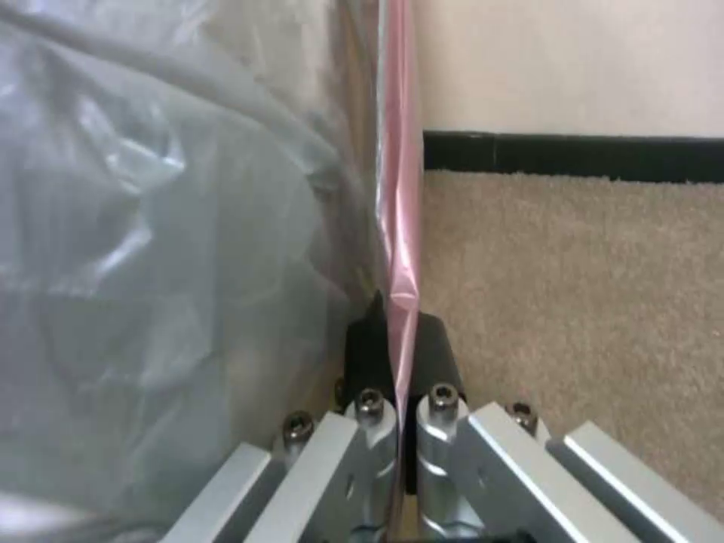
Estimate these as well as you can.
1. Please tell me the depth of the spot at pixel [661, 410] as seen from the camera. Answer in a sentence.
The z-distance from the camera to the spot at pixel [661, 410] is 34.5 centimeters.
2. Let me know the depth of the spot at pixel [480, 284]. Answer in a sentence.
In this image, the depth of the spot at pixel [480, 284] is roughly 45.8 centimeters.
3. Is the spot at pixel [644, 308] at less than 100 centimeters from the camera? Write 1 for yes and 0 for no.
1
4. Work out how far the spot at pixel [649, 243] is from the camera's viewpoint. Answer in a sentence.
The spot at pixel [649, 243] sits 46.5 centimeters from the camera.
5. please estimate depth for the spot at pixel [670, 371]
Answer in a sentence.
Seen from the camera, the spot at pixel [670, 371] lies at a depth of 36.6 centimeters.
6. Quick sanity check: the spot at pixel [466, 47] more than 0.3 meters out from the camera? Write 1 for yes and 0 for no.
1
